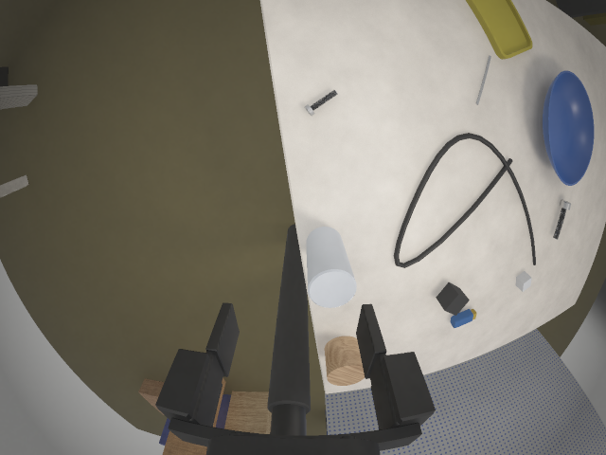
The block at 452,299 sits 0.275 m from the camera.
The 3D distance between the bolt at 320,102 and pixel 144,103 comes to 1.220 m.
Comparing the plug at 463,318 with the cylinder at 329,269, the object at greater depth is the plug.
